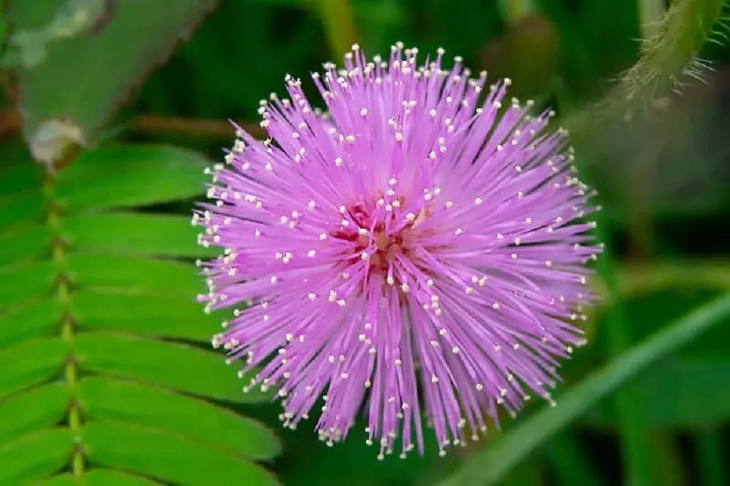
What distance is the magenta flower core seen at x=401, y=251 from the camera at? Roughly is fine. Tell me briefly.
I'd say 6 cm.

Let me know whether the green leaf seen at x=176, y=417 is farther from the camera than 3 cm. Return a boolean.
True

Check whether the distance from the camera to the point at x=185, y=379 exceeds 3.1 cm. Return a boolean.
True

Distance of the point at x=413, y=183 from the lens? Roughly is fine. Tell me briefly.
Roughly 6 cm.

